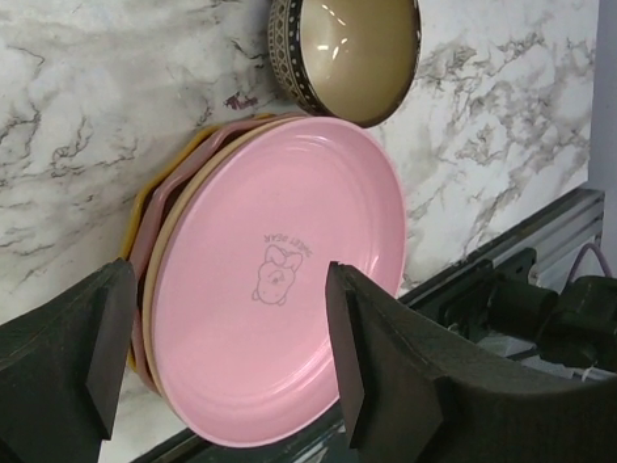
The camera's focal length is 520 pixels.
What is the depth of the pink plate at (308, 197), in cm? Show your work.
Real size ~ 19.0 cm
Opposite edges: (192, 427), (358, 128)
Apparent size = sqrt((358 - 192)**2 + (427 - 128)**2) = 342 px
Distance from the camera = focal length * real size / apparent size = 520 * 19.0 / 342 = 28.9 cm
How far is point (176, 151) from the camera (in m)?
0.311
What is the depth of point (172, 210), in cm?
24.9
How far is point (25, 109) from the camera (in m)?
0.255
